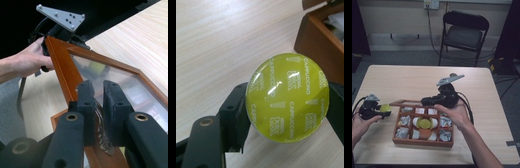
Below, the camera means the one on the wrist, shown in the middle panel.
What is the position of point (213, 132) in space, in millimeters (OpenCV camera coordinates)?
(-18, 19, 60)

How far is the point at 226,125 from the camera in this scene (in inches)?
2.81

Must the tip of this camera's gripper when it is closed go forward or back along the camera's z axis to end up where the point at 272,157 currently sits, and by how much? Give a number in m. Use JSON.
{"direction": "forward", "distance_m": 0.023}

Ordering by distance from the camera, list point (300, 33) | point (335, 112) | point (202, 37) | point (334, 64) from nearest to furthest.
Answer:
point (335, 112), point (334, 64), point (300, 33), point (202, 37)

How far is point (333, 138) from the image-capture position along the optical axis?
0.14 meters

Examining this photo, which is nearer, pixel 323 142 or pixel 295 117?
pixel 295 117

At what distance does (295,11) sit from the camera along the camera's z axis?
0.704ft

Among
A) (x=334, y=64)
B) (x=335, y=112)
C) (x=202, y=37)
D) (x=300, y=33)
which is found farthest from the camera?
(x=202, y=37)

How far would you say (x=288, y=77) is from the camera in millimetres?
81

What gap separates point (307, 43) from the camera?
0.501 feet

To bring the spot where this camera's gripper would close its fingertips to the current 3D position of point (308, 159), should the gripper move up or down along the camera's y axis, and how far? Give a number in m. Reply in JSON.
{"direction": "down", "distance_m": 0.061}

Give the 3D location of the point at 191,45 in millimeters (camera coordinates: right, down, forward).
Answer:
(-79, -44, 185)

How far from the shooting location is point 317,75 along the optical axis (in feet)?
0.27

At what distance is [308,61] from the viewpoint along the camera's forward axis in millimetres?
83

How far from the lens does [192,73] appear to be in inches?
6.67

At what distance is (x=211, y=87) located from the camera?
6.41 inches

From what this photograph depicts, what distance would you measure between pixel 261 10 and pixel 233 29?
0.171 ft

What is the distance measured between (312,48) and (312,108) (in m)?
0.09

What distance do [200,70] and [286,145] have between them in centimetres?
11.8

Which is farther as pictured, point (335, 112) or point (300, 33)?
point (300, 33)

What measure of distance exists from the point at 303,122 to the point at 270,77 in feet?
0.10

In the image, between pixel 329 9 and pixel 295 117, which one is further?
pixel 329 9

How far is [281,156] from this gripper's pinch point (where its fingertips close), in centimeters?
6.3

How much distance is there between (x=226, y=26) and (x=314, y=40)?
4.48 inches

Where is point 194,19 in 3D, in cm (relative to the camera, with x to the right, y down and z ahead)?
(-8.3, -8.3, 20.2)

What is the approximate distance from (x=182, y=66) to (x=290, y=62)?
13.4 cm

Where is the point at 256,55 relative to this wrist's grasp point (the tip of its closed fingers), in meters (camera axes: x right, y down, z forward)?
(-0.024, -0.041, 0.068)
